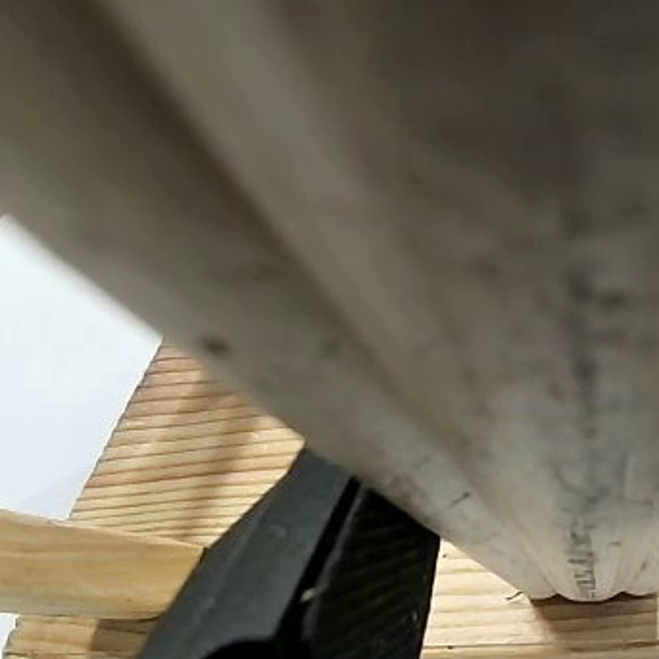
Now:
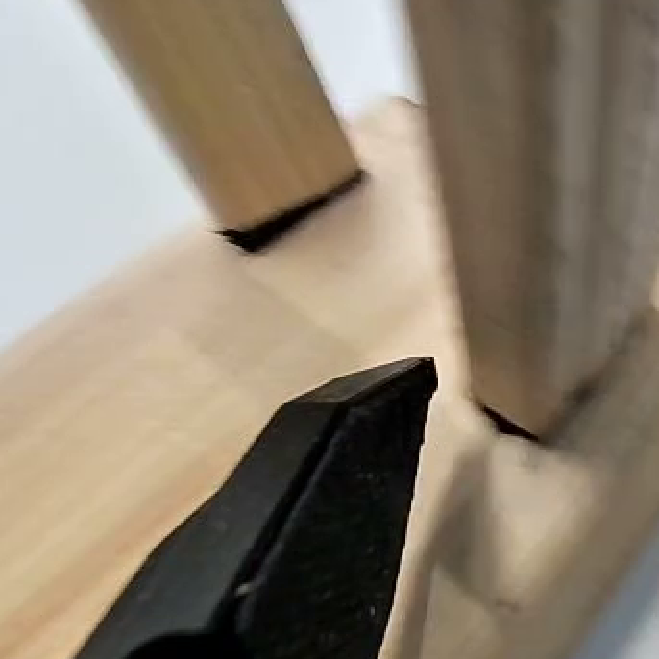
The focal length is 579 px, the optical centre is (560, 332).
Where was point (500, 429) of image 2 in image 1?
moved
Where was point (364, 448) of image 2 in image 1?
on the gripper
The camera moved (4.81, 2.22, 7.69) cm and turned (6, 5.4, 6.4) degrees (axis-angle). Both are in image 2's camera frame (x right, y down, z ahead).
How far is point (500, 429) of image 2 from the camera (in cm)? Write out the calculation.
Same point in image 1: it moved, so can't triangulate
Depth ≈ 11.3 cm
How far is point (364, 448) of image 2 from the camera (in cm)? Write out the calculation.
Same point in image 1: it moves with the camera, so can't triangulate
Depth ≈ 7.4 cm
